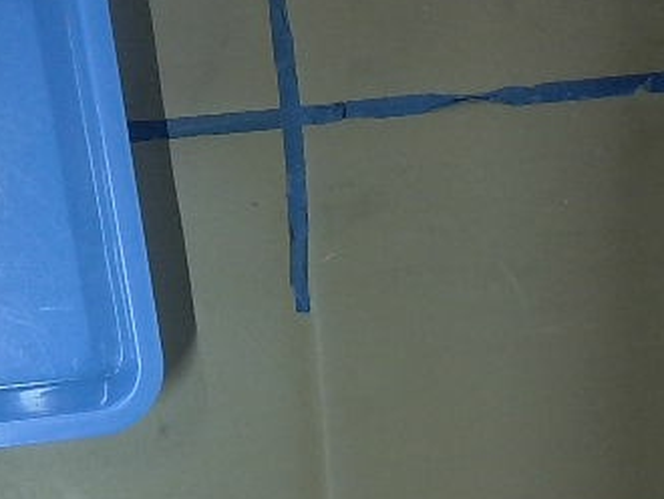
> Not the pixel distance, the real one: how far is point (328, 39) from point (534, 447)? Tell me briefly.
Point (328, 39) and point (534, 447) are 24.4 centimeters apart.
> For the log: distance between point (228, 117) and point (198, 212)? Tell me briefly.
The segment joining point (228, 117) and point (198, 212) has a length of 5.1 centimeters.
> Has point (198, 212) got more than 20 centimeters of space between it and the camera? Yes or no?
yes
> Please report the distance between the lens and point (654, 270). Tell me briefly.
Measured from the camera, point (654, 270) is 49.5 centimeters away.
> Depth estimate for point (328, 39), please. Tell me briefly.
In camera coordinates, point (328, 39) has a depth of 46.6 centimeters.
